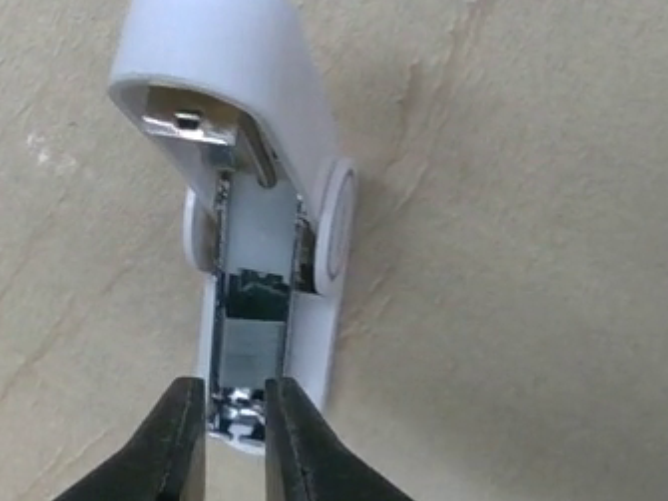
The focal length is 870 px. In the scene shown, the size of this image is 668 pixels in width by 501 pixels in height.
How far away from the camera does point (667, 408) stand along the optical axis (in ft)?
0.567

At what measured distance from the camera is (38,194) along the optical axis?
188 millimetres

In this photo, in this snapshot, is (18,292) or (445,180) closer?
(445,180)

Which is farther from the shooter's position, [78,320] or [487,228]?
[78,320]

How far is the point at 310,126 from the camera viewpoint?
0.420 ft

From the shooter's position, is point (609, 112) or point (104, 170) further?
point (104, 170)

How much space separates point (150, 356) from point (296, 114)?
0.092 metres

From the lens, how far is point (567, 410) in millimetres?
177

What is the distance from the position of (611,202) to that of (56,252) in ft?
0.381

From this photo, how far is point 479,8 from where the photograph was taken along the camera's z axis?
164mm

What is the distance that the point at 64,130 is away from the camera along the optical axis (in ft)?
0.603

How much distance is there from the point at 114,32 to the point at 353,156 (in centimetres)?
5.6

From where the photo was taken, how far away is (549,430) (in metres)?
0.178

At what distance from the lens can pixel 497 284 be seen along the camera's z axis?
0.570ft

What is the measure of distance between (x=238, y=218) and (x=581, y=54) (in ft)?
0.223

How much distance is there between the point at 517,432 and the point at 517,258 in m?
0.036

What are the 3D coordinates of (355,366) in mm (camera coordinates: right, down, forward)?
(4, 25, 183)

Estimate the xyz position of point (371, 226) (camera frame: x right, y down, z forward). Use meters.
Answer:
(0.007, -0.005, 0.176)

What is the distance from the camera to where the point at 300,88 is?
0.390ft

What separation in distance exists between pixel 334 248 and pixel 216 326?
2.7 cm

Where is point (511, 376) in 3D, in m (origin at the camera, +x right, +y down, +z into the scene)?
(0.035, 0.025, 0.177)
